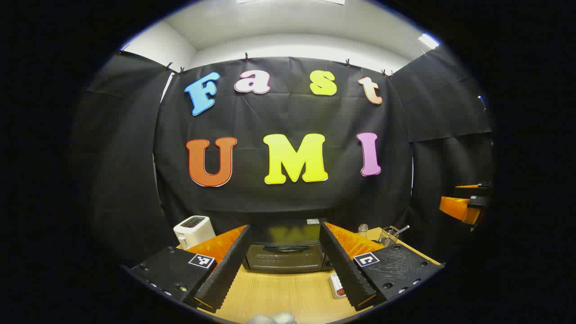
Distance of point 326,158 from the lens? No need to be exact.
I'd say 70 centimetres.
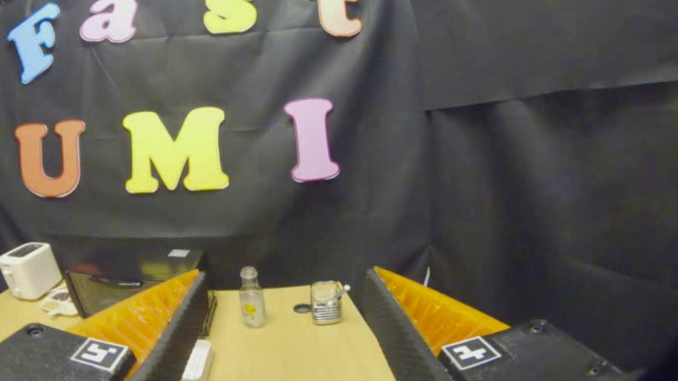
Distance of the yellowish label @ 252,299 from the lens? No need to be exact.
I'd say 69 centimetres.
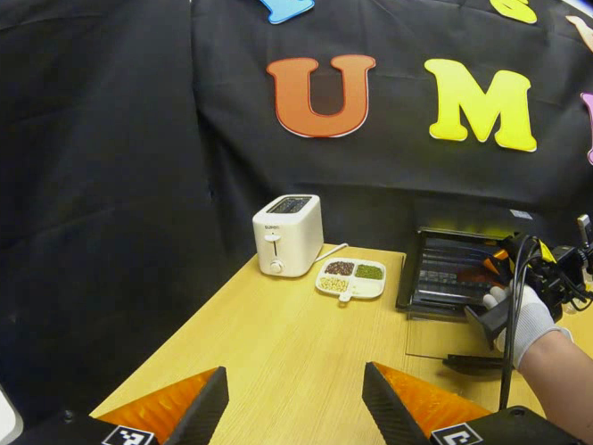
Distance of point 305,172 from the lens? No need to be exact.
I'd say 79 centimetres.
